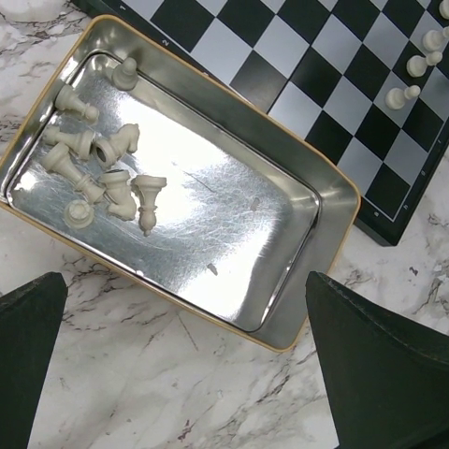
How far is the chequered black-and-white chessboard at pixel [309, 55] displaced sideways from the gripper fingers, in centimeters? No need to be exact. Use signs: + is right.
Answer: 8
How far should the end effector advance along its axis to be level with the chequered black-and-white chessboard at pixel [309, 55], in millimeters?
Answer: 194
